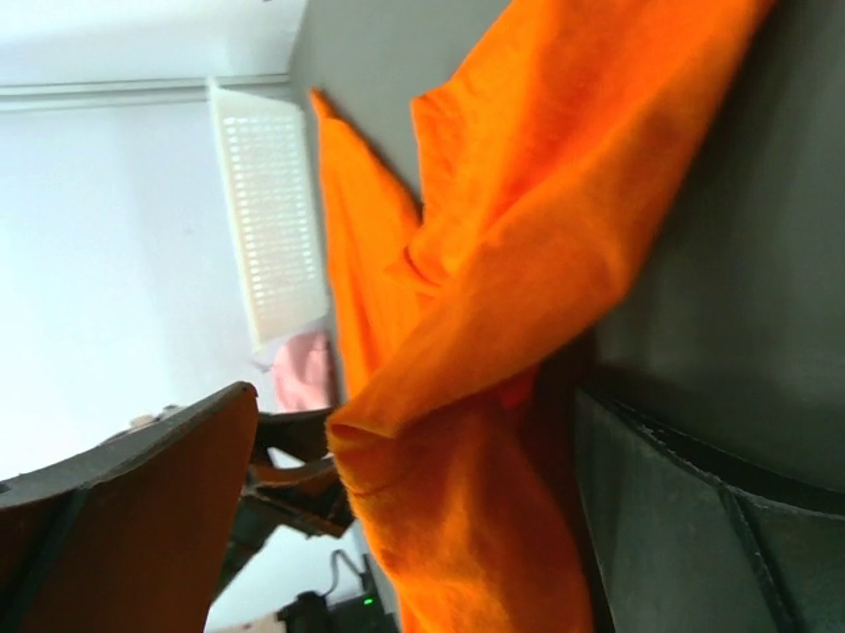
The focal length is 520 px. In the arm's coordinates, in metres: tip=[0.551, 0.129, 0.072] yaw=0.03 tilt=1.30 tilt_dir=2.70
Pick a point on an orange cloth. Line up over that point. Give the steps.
Orange cloth: pixel (561, 137)
Where the gripper would land: (543, 369)
Error right in the picture ≈ 0.010 m
Error up in the picture ≈ 0.070 m
Picture right, in the arm's axes = (cos(yaw), sin(yaw)) = (cos(0.03), sin(0.03)) = (1.000, 0.030)
Picture up, in the arm's axes = (-sin(yaw), cos(yaw)) = (-0.030, 1.000)
Move = error right × picture right + error up × picture up = 0.010 × (1.000, 0.030) + 0.070 × (-0.030, 1.000) = (0.008, 0.070) m
New position = tip + move = (0.551, 0.129) + (0.008, 0.070) = (0.559, 0.199) m
Distance to move = √(0.008² + 0.070²) = 0.070 m
Lined up already (within 0.02 m)? 0.070 ≥ 0.02, so no
